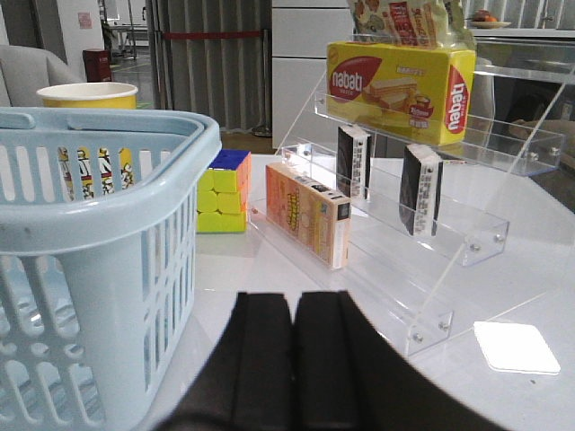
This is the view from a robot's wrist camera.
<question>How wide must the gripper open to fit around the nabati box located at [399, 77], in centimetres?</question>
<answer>Around 8.9 cm across.</answer>
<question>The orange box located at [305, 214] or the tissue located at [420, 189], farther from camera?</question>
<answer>That would be the orange box.</answer>
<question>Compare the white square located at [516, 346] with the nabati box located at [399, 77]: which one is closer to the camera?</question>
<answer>The white square is in front.</answer>
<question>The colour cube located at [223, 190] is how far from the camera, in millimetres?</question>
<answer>Maybe 556 mm.</answer>
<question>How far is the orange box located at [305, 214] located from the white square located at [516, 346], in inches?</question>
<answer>Straight line: 9.6 in.</answer>
